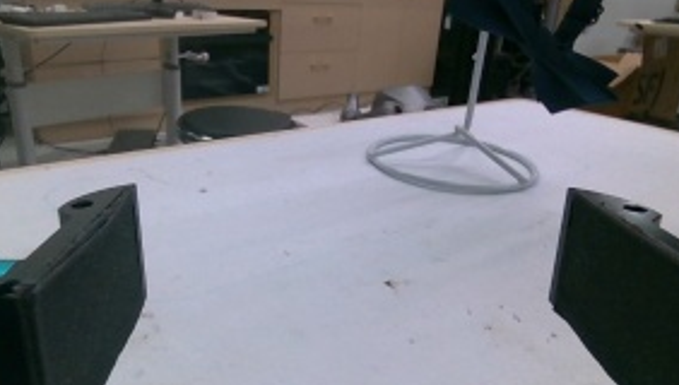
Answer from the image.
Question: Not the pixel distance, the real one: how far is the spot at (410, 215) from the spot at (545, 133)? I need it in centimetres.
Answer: about 29.2 centimetres

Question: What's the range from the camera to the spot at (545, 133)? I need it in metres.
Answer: about 0.566 metres

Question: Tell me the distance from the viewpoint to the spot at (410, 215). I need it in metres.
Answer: about 0.341 metres

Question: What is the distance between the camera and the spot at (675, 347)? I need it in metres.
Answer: about 0.075 metres

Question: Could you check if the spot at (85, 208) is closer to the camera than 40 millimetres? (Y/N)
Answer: N

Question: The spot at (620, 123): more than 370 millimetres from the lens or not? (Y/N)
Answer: Y

